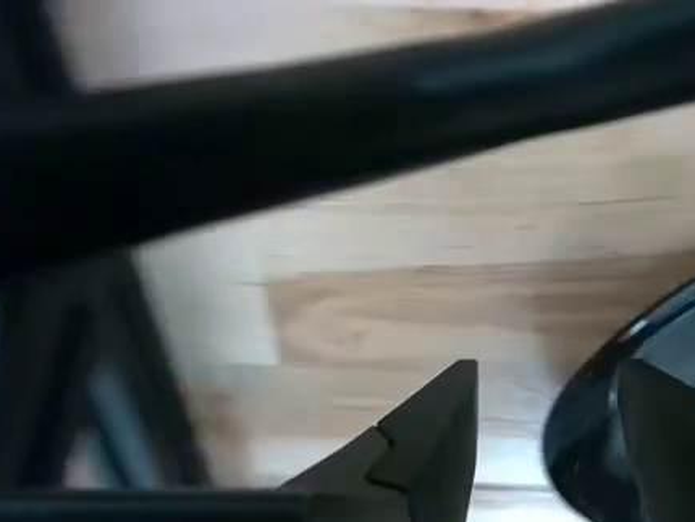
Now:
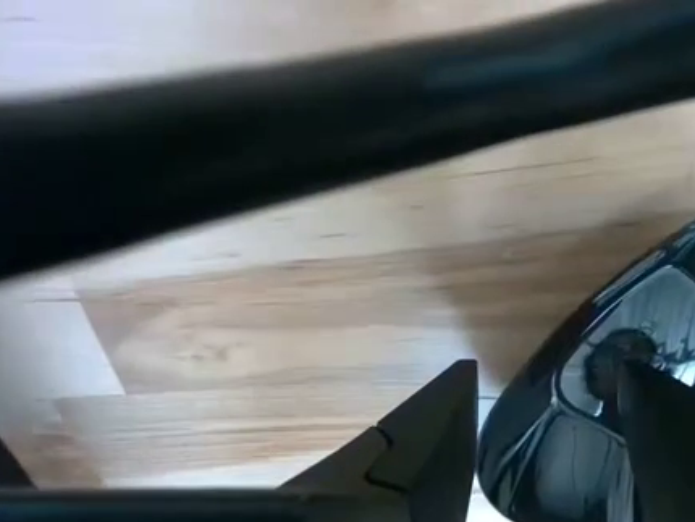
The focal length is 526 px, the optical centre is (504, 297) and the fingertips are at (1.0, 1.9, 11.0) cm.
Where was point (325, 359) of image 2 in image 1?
[435, 352]
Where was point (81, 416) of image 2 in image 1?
[242, 381]
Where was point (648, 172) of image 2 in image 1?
out of view
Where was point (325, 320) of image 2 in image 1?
[440, 318]
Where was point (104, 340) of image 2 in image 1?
[275, 319]
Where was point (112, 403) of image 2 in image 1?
[267, 372]
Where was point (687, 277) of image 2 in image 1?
out of view
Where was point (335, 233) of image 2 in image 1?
[461, 245]
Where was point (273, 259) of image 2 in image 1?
[411, 263]
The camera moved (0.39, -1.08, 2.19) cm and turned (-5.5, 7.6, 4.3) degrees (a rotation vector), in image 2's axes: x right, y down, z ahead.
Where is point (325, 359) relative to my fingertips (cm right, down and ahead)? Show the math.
Same point in image 1: (435, 352)
Lens distortion: small
Without the rotation = (435, 352) rotated by (5.5, -7.6, -4.3) degrees = (366, 310)
Shift in y = 310 - 359 = -49 px
Pixels from centre = 310 - 297 = 13 px
Depth = (focal length * move down - pixels from centre * move ahead) / shift = (526 * (-1.08) - 13 * 2.19) / (-49) = (-568.08 - 28.47) / (-49) = -596.55 / (-49) = 12.2 cm
Right of the camera = (x - centre x) * depth / focal length = (325 - 504) * 12.2 / 526 = -4.2 cm
Down from the camera = (y - centre y) * depth / focal length = (359 - 297) * 12.2 / 526 = 1.4 cm
Offset = (right, down, depth) - fingertips = (-4.2, 1.4, 12.2) - (1.0, 1.9, 11.0) = (-5.2, -0.5, 1.2) cm
Would closing now pinch that exact spot? no
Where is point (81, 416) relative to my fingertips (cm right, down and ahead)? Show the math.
Same point in image 1: (242, 381)
Lens distortion: small
Without the rotation = (242, 381) rotated by (5.5, -7.6, -4.3) degrees = (158, 358)
Shift in x = 158 - 81 = 77 px
Pixels from centre = 158 - 504 = -346 px
Depth = (focal length * move right - pixels from centre * move ahead) / shift = (526 * 0.39 - (-346) * 2.19) / 77 = (205.14 - (-757.74)) / 77 = 962.88 / 77 = 12.5 cm
Right of the camera ~ -10.2 cm
Down from the camera ~ 2.9 cm
Offset = (right, down, depth) - fingertips = (-10.2, 2.9, 12.5) - (1.0, 1.9, 11.0) = (-11.2, 1.0, 1.5) cm
Would closing now pinch that exact spot? no
